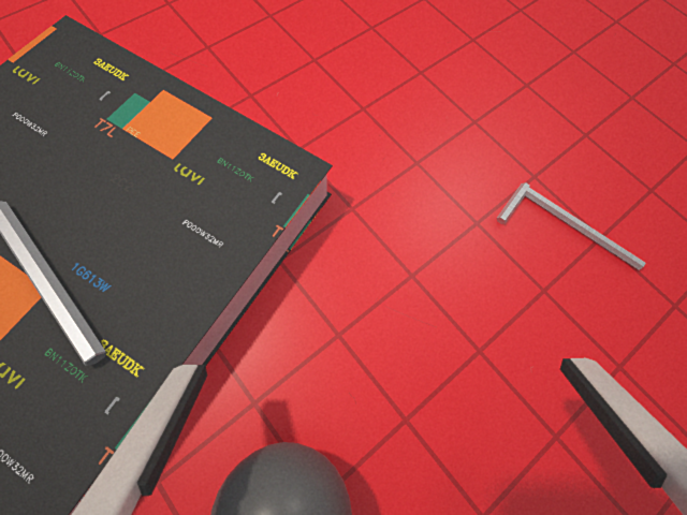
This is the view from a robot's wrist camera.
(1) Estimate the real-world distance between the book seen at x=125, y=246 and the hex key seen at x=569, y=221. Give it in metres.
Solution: The distance is about 0.19 metres.
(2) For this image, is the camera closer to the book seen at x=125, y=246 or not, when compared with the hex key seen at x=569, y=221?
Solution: Yes.
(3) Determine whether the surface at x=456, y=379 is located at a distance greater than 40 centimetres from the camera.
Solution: No.
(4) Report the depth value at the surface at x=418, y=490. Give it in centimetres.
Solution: 14 centimetres or so.
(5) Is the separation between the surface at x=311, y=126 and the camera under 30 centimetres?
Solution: Yes.
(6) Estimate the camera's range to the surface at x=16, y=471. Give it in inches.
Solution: Approximately 4 inches.
